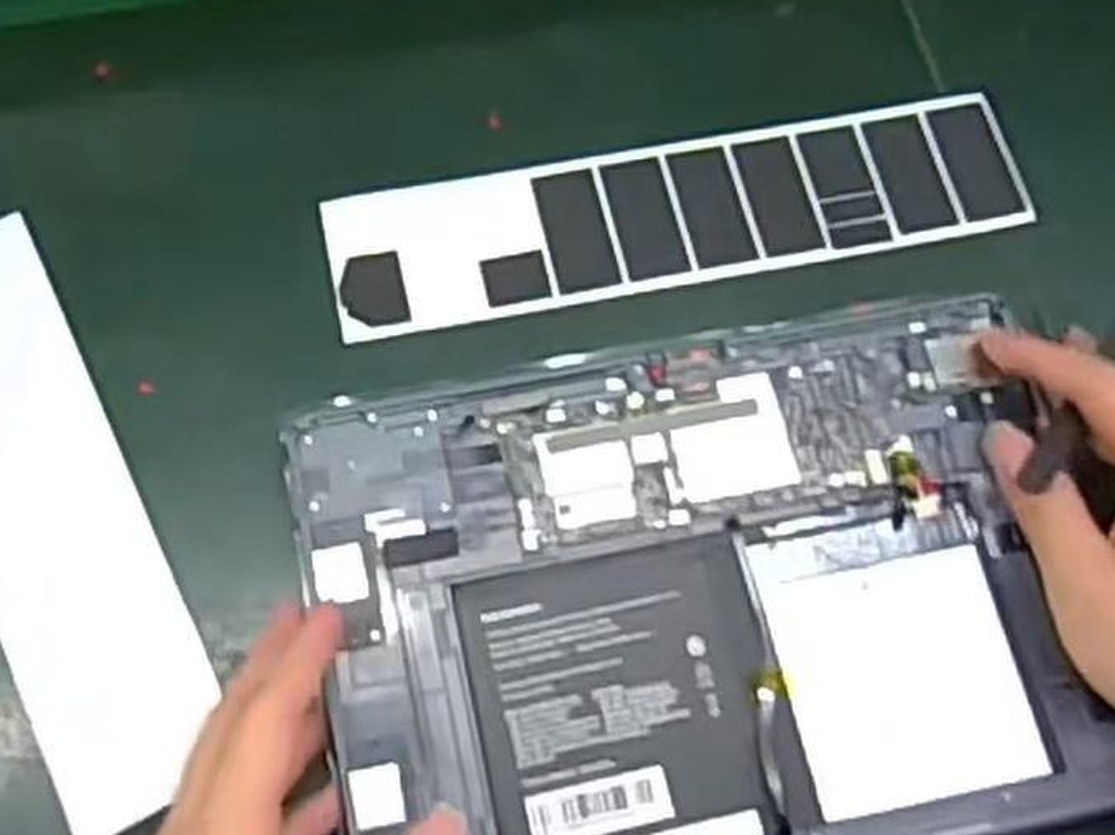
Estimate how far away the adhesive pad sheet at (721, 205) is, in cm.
48.4
